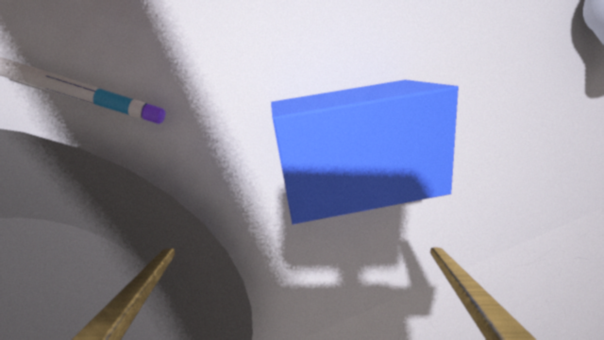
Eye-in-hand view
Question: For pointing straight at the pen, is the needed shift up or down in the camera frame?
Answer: up

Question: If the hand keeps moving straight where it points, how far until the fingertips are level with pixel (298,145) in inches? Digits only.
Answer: 0.2

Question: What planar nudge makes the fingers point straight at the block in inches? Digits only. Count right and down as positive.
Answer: (+1.0, -1.7)

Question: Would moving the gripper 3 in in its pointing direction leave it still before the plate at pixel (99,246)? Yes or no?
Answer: no

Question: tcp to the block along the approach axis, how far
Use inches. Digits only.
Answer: 0.3

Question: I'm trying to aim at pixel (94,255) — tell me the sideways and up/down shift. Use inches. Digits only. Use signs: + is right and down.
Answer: (-4.7, +1.1)

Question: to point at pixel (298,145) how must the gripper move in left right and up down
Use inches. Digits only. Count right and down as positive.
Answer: (-0.1, -1.8)

